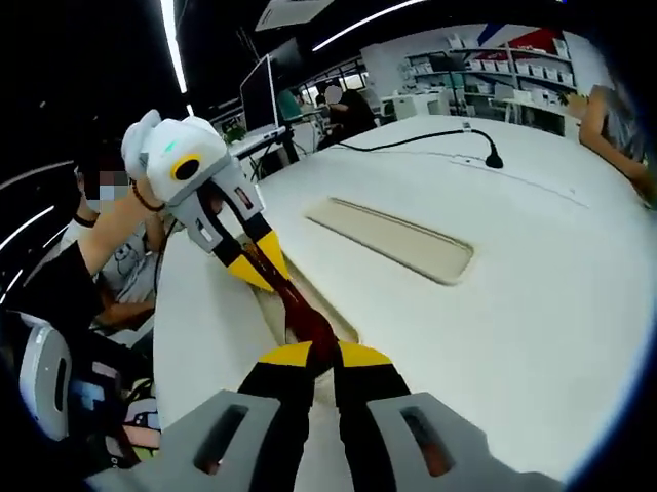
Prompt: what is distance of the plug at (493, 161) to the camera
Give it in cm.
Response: 27.6 cm

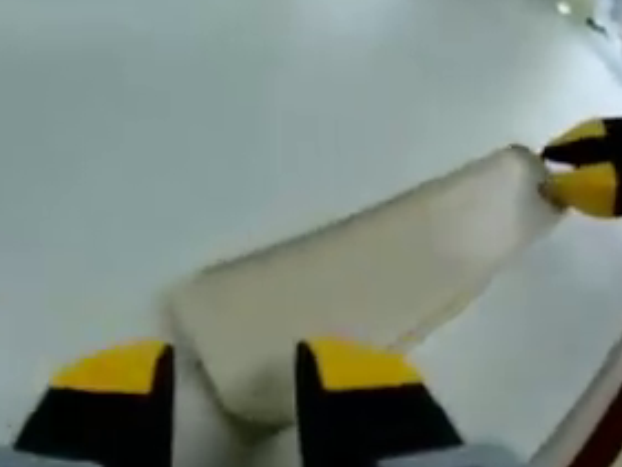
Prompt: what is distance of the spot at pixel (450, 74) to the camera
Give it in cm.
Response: 30.3 cm

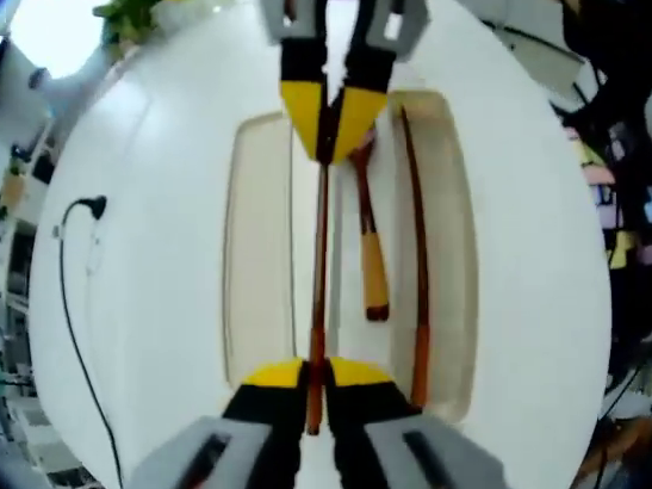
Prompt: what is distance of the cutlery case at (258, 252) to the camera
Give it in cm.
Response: 17.8 cm

